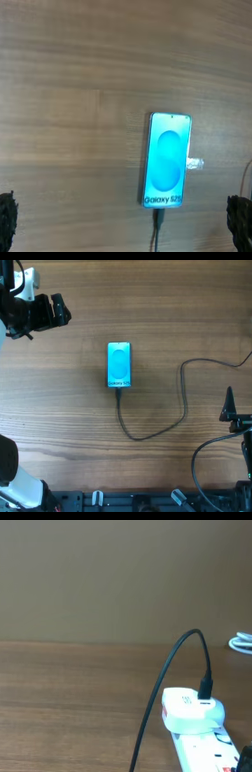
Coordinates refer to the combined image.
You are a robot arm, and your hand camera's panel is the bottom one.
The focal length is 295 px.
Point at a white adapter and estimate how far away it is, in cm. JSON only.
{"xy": [191, 709], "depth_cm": 34.4}
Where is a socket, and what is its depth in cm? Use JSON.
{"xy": [212, 757], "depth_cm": 31.7}
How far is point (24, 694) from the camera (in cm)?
45.6
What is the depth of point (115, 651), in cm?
60.7
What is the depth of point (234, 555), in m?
0.573
